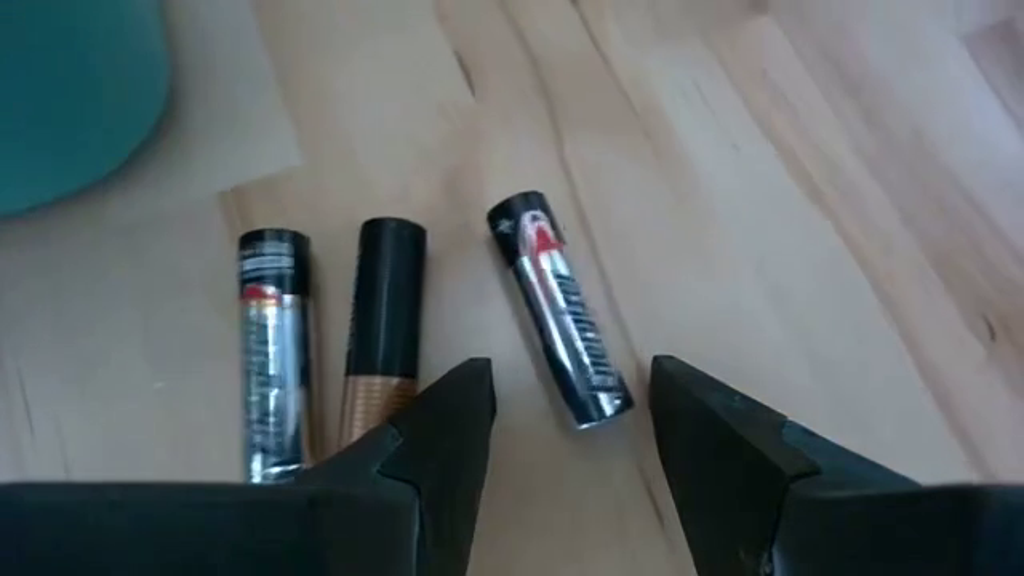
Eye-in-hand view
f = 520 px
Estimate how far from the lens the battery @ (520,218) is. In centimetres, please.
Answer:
10.8
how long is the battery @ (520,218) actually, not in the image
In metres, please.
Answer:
0.049
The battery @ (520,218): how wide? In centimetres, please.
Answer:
1.1
